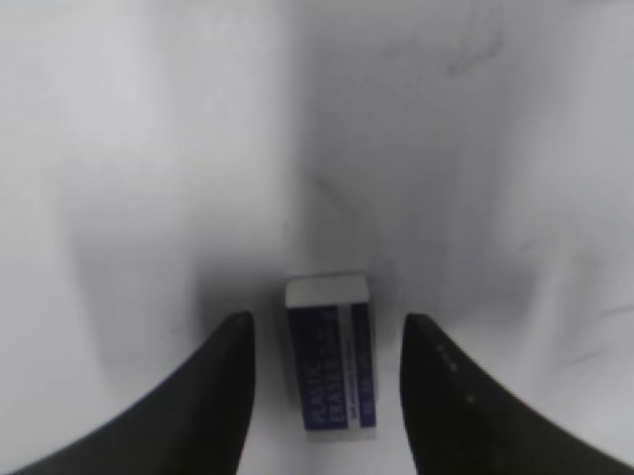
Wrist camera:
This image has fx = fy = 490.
depth of the blue-sleeved eraser at pixel (x=333, y=355)
A rough figure will do. Answer: 12 centimeters
what's the real distance the desk at pixel (x=150, y=149) to the blue-sleeved eraser at pixel (x=333, y=355)
A rough figure will do. Answer: 6 centimeters
Which one is less deep in the scene, pixel (x=302, y=92) or pixel (x=279, y=448)? Answer: pixel (x=302, y=92)
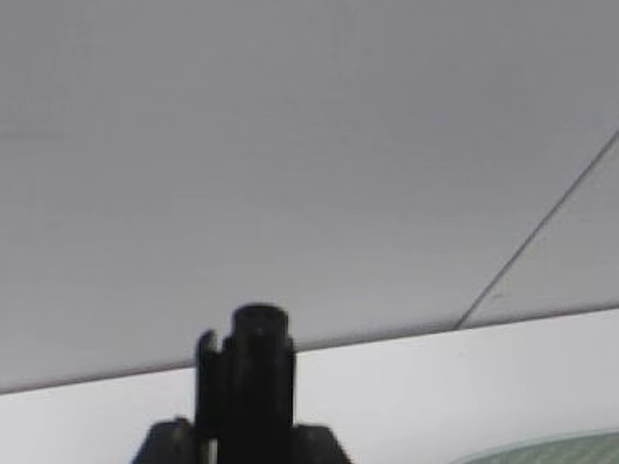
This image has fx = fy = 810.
depth of pixel (x=288, y=204)
A rough figure will do. Answer: 28 centimeters
what's the real distance pixel (x=132, y=254) to the black pen at pixel (x=254, y=446)
A rough figure will do. Answer: 18 centimeters
Which one is less deep in the scene, the black pen at pixel (x=254, y=446) or pixel (x=415, y=422)? Answer: the black pen at pixel (x=254, y=446)
